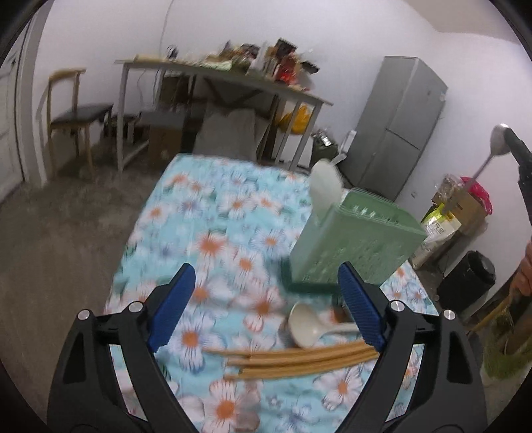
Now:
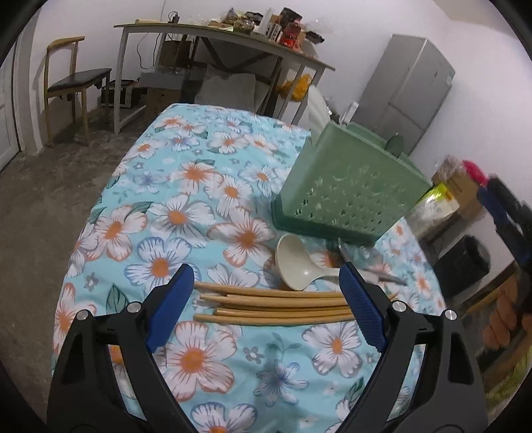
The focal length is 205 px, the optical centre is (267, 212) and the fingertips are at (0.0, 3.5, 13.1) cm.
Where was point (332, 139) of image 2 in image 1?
[334, 221]
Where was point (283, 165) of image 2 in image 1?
[289, 226]
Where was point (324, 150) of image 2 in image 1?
[328, 230]
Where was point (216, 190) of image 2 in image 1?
[232, 263]
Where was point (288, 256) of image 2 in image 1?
[299, 320]
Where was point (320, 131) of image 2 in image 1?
[324, 210]
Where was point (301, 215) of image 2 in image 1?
[309, 279]
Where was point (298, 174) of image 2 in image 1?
[305, 247]
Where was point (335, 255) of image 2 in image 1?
[340, 310]
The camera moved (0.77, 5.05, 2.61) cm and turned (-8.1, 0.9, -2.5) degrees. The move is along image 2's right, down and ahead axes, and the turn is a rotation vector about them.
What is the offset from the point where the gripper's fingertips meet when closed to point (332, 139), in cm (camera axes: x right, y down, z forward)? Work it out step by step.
Match in image 1: (334, 221)
Lens distortion: too large to triangulate
Estimated depth ≈ 17.1 cm
Right of the camera ≈ 5.9 cm
Down from the camera ≈ -6.5 cm
Offset = (right, down, depth) − fingertips = (5.9, -6.5, 17.1) − (0.0, 3.5, 13.1) = (5.9, -10.0, 4.0) cm
Would closing now pinch that exact spot? no
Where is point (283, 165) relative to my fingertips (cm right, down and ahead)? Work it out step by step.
Match in image 1: (289, 226)
Lens distortion: small
Corrected for the turn = (289, 226) rotated by (8.1, -0.9, 2.5) degrees = (286, 198)
Disparity in y = 198 − 165 = 33 px
Pixels from centre = 198 − 212 = -14 px
Depth = (focal length × move down − pixels from centre × move ahead) ÷ disparity = (205 × 5.05 − (-14) × 2.61) ÷ 33 = (1035.25 − (-36.54)) ÷ 33 = 1071.79 ÷ 33 = 32.5 cm
Right of the camera = (x − centre x) × depth ÷ focal length = (283 − 267) × 32.5 ÷ 205 = 2.5 cm
Down from the camera = (y − centre y) × depth ÷ focal length = (165 − 212) × 32.5 ÷ 205 = -7.5 cm
Offset = (right, down, depth) − fingertips = (2.5, -7.5, 32.5) − (0.0, 3.5, 13.1) = (2.5, -11.0, 19.4) cm
Would closing now pinch that exact spot? no
